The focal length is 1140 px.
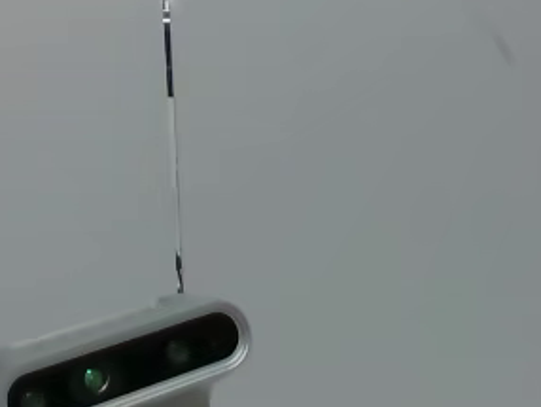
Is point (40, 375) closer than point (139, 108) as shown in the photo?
Yes

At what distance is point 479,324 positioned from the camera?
0.791 metres

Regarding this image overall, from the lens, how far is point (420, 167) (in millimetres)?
781

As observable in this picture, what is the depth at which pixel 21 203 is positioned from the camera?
753mm

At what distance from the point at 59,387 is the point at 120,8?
464 mm

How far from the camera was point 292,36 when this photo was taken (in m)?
0.768

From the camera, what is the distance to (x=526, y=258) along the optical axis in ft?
2.600

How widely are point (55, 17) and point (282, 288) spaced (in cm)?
23.1

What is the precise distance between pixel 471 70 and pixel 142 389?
1.627 feet

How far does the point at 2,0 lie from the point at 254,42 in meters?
0.163

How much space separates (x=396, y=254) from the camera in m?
0.783

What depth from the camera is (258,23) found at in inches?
30.11

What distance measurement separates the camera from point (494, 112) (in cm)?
78.5

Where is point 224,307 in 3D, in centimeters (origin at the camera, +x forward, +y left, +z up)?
(36.4, 1.5, -3.3)

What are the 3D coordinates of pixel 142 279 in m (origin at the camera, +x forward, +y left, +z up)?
(0.763, 0.085, -0.051)

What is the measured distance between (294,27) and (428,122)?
111 mm

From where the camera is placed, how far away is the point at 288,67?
0.768 metres

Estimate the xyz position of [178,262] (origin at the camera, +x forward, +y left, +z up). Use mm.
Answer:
(767, 62, -39)

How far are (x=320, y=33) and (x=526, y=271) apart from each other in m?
0.218

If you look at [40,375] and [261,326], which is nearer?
[40,375]
